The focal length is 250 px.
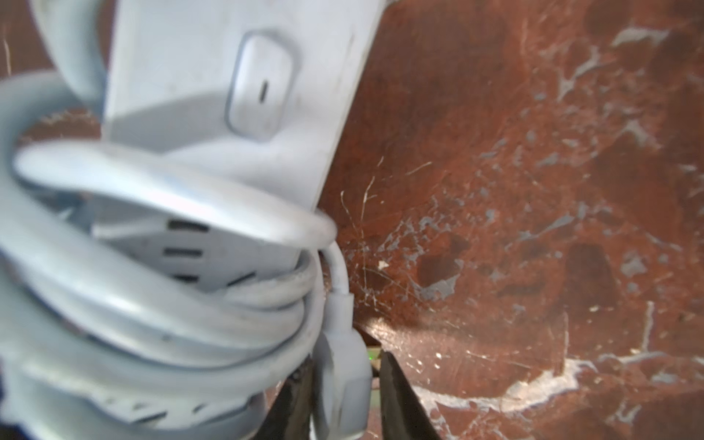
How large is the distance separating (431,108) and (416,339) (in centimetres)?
9.2

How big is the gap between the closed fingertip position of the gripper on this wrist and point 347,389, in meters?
0.017

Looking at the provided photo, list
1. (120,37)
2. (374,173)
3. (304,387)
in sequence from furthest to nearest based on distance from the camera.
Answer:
(374,173) → (304,387) → (120,37)

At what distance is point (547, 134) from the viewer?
0.293 ft

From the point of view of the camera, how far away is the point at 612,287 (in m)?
0.096

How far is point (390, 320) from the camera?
0.113 metres

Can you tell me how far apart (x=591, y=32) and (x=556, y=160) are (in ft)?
0.127

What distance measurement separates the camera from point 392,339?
4.51 inches

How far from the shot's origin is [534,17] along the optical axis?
0.273 ft

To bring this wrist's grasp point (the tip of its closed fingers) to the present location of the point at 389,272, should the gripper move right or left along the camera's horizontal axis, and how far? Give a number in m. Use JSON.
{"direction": "right", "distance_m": 0.020}

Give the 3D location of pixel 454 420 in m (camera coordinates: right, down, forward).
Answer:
(0.053, 0.089, 0.118)

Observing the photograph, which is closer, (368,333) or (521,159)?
(521,159)

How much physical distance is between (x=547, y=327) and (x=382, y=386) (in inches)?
2.94

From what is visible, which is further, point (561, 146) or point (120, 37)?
point (561, 146)

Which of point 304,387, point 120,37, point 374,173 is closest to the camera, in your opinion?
point 120,37

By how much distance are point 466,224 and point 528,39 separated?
6.3 cm

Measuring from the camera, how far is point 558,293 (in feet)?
0.326

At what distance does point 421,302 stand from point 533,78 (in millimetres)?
90

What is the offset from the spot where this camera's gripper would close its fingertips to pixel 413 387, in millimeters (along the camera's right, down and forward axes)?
(33, 23, 23)

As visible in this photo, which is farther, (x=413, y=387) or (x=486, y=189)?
(x=413, y=387)

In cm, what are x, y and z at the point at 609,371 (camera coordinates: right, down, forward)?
(11.0, 5.8, 10.2)

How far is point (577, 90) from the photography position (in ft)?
0.280

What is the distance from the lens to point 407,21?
0.292 ft

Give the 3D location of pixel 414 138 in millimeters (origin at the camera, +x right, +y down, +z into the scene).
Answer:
(28, -30, 96)

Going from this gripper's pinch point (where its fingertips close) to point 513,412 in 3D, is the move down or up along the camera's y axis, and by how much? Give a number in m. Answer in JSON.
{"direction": "down", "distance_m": 0.030}

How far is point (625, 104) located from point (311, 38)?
108mm

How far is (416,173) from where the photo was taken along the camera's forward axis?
99 mm
